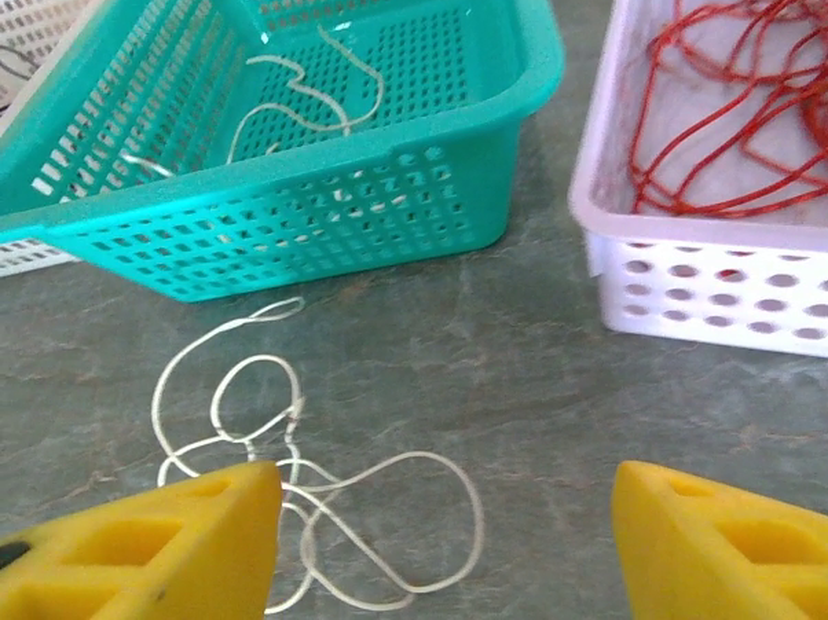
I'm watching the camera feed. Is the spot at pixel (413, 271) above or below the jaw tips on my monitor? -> above
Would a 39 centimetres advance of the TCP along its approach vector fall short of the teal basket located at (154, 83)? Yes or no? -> no
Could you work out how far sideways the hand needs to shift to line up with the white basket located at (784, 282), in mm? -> right: 108 millimetres
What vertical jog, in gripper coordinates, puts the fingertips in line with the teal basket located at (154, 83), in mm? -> up: 39 millimetres
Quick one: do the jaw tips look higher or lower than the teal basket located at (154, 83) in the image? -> lower
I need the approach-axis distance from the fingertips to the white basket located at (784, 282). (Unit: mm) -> 86 millimetres
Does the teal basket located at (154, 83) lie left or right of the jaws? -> left
